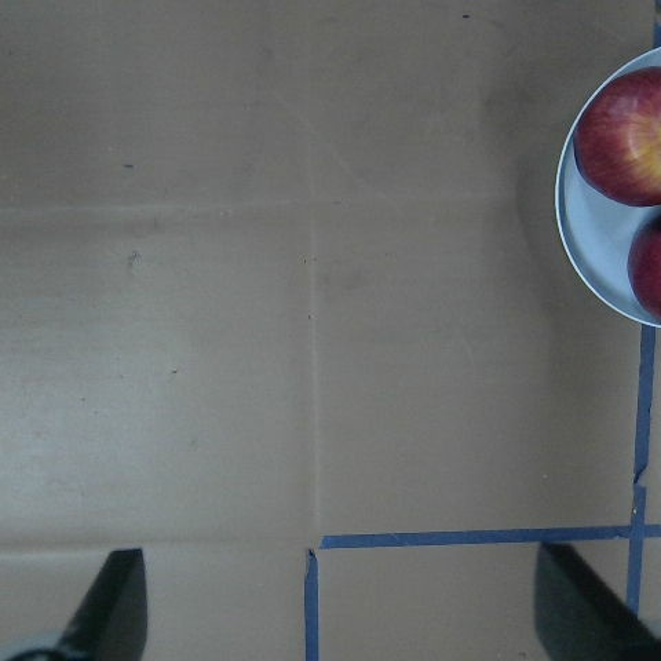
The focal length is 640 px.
Query: In the wrist camera image, what side-to-side and up-down translation aligns the tool tip with the darker red apple at (652,131), in millimeters? Return JSON. Use signs: + is right and down.
Result: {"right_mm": 185, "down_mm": -148}
Query: Under 200mm from my fingertips to the plate at (596,226)? Return JSON.
Result: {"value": false}
Query: If the gripper moves 400mm in the direction it points, is it still short of the darker red apple at (652,131), or not? Return JSON.
Result: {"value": false}
